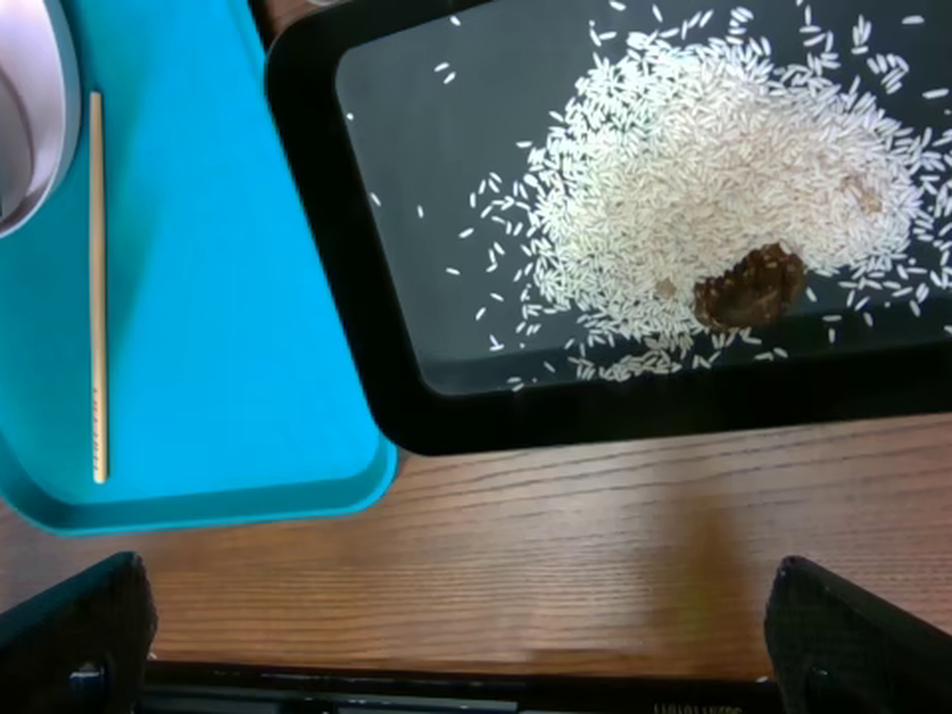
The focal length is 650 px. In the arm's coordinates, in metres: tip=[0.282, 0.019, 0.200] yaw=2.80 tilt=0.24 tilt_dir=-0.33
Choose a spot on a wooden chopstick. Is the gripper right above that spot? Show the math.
Wooden chopstick: pixel (98, 119)
Spot straight below the gripper: (575, 243)
Offset right in the image ≈ -0.231 m
Offset up in the image ≈ 0.045 m
Image right, in the arm's axes = (cos(yaw), sin(yaw)) = (cos(2.80), sin(2.80)) = (-0.942, 0.335)
Image up, in the arm's axes = (-sin(yaw), cos(yaw)) = (-0.335, -0.942)
Move = offset right × image right + offset up × image up = -0.231 × (-0.942, 0.335) + 0.045 × (-0.335, -0.942) = (0.203, -0.120) m
New position = tip + move = (0.282, 0.019) + (0.203, -0.120) = (0.485, -0.101) m
Length of the move = √(0.203² + (-0.120)²) = 0.236 m
Lined up (within 0.02 m)? 0.236 ≥ 0.02, so no
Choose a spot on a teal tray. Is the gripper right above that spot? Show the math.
Teal tray: pixel (248, 445)
Spot straight below the gripper: (575, 243)
Offset right in the image ≈ -0.175 m
Offset up in the image ≈ -0.130 m
Image right, in the arm's axes = (cos(yaw), sin(yaw)) = (cos(2.80), sin(2.80)) = (-0.942, 0.335)
Image up, in the arm's axes = (-sin(yaw), cos(yaw)) = (-0.335, -0.942)
Move = offset right × image right + offset up × image up = -0.175 × (-0.942, 0.335) + (-0.130) × (-0.335, -0.942) = (0.208, 0.064) m
New position = tip + move = (0.282, 0.019) + (0.208, 0.064) = (0.490, 0.083) m
Length of the move = √(0.208² + 0.064²) = 0.218 m
Lined up (within 0.02 m)? 0.218 ≥ 0.02, so no
